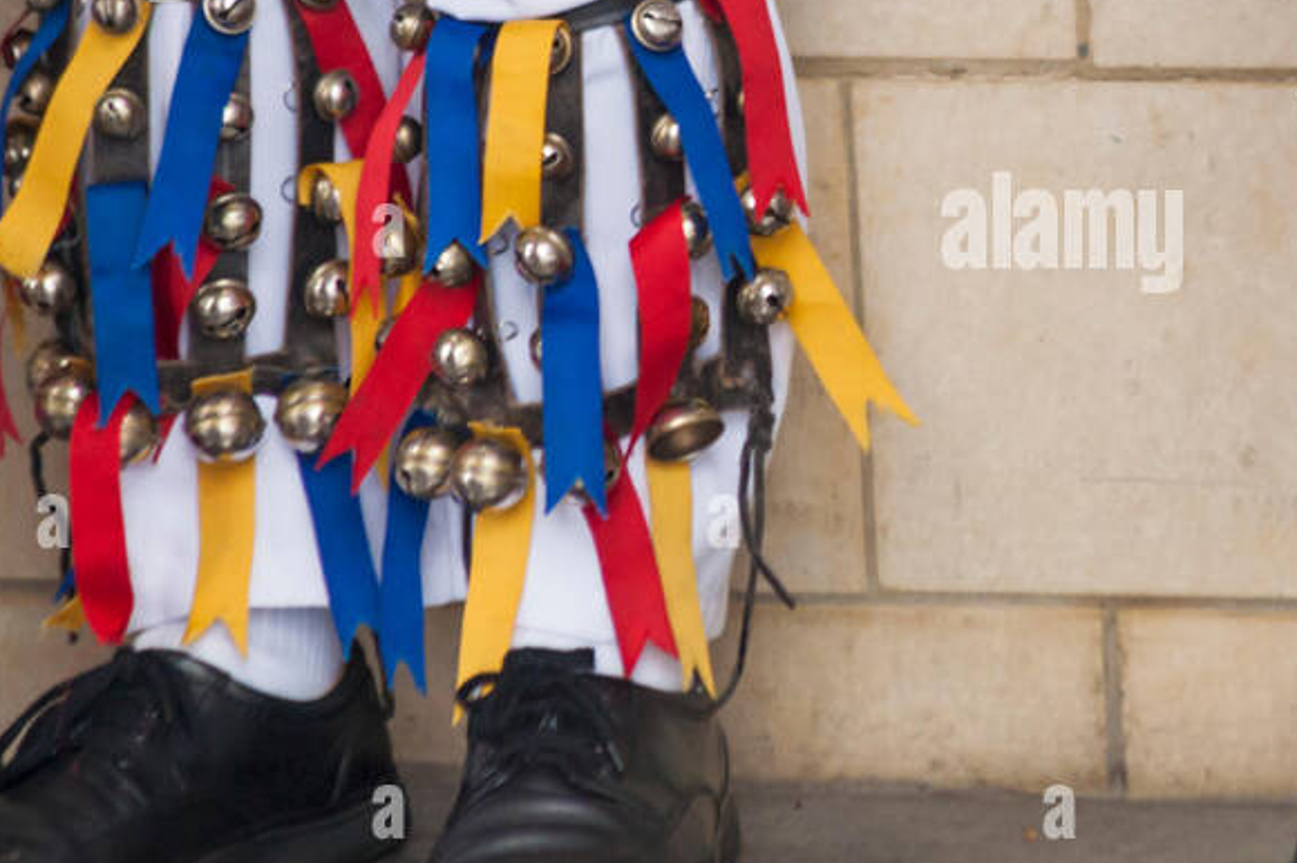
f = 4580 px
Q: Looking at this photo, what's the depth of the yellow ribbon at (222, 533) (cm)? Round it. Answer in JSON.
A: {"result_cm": 209}
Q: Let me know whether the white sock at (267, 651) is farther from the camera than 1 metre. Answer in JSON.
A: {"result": true}
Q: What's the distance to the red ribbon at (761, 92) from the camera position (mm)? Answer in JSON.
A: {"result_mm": 2083}
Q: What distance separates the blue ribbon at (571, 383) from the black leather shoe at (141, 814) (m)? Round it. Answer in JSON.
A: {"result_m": 0.27}
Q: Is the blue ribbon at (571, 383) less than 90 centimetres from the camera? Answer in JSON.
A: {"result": false}
